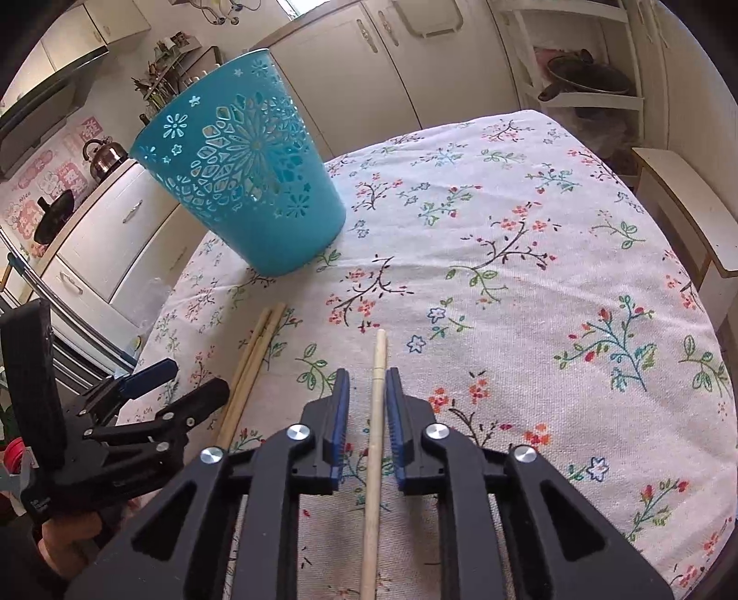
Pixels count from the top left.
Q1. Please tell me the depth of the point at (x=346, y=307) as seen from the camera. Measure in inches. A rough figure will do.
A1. 7 inches

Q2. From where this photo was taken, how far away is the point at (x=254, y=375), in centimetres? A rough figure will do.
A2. 17 centimetres

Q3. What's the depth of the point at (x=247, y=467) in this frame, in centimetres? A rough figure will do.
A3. 6 centimetres

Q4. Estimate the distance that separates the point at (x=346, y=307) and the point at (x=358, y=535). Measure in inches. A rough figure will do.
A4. 5 inches

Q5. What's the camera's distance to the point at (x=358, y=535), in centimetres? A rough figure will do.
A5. 9 centimetres

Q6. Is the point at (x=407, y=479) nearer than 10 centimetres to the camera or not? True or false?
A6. true

